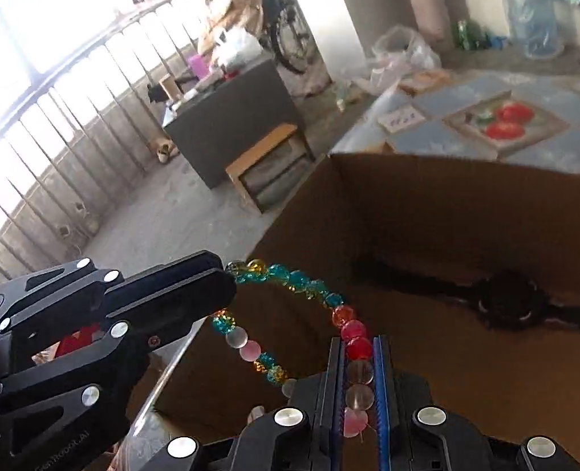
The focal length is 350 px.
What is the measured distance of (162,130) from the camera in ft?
7.787

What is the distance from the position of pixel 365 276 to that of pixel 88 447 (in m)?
0.240

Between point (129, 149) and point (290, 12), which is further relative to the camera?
point (129, 149)

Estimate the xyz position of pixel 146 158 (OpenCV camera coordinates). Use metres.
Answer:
(-1.054, -0.558, 2.348)

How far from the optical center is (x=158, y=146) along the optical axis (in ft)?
7.796

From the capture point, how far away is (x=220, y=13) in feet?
5.447

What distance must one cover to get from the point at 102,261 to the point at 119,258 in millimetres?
215

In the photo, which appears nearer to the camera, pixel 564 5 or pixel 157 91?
pixel 564 5

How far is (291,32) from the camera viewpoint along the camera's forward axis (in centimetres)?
190.3

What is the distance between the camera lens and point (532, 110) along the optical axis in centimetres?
33.1

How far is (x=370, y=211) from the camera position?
0.828 feet

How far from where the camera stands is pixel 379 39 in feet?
5.159

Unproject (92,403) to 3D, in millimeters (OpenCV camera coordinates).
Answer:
(-56, 42, 77)

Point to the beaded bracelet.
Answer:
[299,283]

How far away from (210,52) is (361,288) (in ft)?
6.057

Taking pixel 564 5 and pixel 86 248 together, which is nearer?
pixel 564 5

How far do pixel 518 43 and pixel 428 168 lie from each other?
182.2 cm

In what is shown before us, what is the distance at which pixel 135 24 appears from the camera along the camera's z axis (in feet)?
6.501
